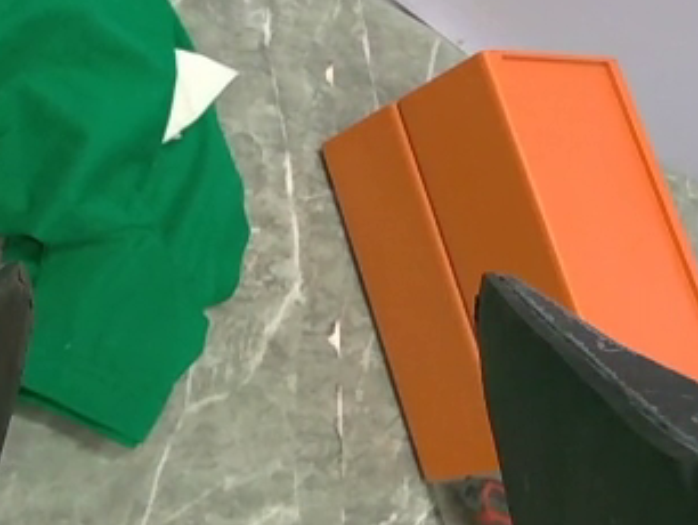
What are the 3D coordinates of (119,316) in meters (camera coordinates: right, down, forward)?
(-0.109, 0.025, 0.422)

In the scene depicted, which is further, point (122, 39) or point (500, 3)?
point (500, 3)

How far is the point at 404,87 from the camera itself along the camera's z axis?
701 mm

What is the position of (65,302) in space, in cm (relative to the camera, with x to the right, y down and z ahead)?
(-13.1, 1.8, 40.8)

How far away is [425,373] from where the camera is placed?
1.864 feet

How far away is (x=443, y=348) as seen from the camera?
0.555 meters

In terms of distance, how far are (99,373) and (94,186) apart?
3.46 inches

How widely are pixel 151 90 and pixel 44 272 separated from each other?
11.1 cm

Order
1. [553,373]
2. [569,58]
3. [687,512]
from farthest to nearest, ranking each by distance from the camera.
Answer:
[569,58]
[553,373]
[687,512]

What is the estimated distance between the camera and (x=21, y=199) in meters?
0.414

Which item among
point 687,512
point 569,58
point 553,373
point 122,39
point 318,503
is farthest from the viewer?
point 569,58

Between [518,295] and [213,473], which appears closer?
[518,295]

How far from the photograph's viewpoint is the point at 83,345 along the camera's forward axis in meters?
0.406

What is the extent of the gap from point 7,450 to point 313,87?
331mm

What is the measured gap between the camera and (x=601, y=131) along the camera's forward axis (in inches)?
22.82

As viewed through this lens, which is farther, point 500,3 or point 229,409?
point 500,3

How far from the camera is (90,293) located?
1.357 ft

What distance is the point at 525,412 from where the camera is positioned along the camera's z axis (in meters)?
0.124

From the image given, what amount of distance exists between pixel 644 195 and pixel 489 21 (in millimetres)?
258

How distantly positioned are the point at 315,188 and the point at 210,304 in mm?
139

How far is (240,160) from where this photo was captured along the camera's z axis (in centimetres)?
55.7

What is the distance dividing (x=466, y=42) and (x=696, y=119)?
0.912 ft

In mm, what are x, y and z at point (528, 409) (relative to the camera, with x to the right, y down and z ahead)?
(24, 19, 122)
